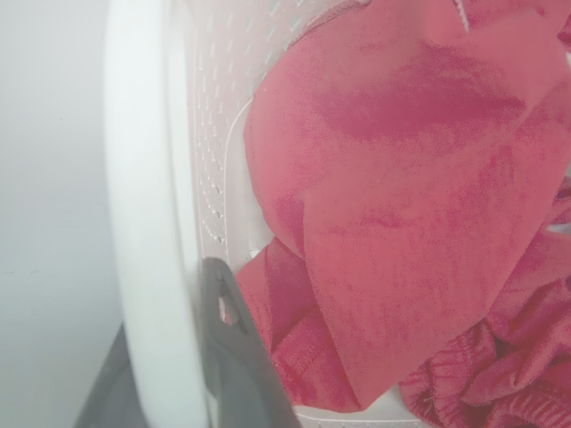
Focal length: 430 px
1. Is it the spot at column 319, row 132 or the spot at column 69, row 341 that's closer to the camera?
the spot at column 319, row 132
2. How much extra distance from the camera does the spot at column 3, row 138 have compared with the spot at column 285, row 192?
14.2 cm
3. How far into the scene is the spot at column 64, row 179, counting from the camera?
33.6 cm
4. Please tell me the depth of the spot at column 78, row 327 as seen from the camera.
32.1 cm
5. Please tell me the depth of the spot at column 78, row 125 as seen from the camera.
34.5 cm
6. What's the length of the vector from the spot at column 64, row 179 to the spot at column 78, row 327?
12.8 cm
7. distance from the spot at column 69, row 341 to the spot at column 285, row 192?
24.6 cm
